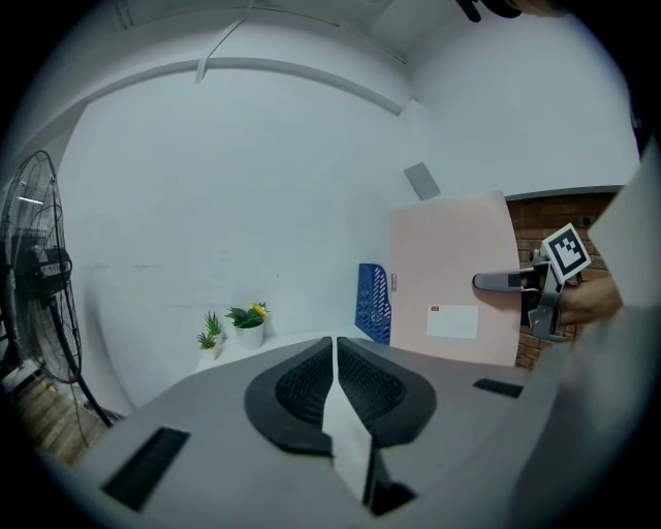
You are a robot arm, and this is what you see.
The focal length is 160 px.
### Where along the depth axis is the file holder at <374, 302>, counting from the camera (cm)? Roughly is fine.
61 cm

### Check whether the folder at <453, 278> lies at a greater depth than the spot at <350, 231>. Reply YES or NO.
NO

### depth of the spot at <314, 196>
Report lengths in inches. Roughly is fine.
24 in

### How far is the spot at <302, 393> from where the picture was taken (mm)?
67 mm

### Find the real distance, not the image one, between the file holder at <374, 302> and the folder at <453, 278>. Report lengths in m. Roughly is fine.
0.40 m

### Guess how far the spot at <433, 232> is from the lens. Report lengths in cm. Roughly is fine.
27 cm

